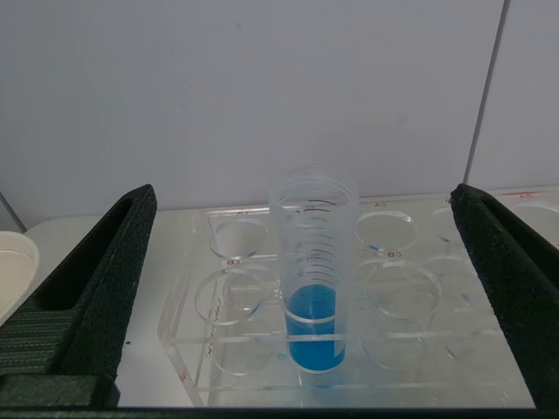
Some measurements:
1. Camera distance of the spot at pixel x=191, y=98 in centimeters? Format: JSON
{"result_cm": 27.0}
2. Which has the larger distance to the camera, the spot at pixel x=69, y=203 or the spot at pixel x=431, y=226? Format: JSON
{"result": "spot at pixel x=69, y=203"}
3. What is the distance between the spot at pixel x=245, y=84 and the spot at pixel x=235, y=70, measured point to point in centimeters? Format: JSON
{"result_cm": 1.2}
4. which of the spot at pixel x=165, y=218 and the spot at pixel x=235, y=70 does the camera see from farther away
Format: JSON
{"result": "spot at pixel x=165, y=218"}
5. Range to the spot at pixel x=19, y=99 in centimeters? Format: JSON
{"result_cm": 27.5}
